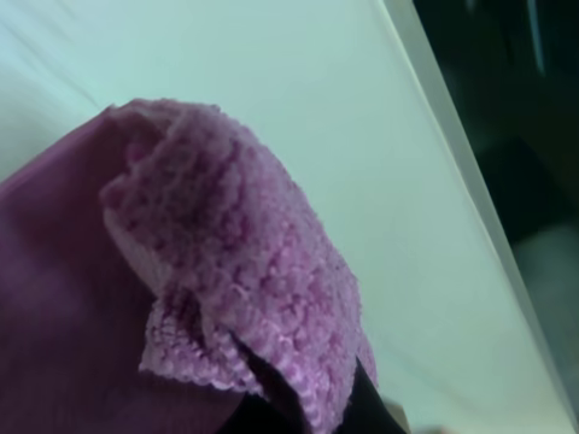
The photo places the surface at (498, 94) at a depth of 110 cm.
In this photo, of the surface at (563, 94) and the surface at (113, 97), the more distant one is the surface at (563, 94).
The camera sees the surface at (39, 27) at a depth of 27 cm.
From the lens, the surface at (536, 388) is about 97 cm away.
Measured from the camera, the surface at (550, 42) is 101 cm away.
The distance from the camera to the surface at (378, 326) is 62 cm.
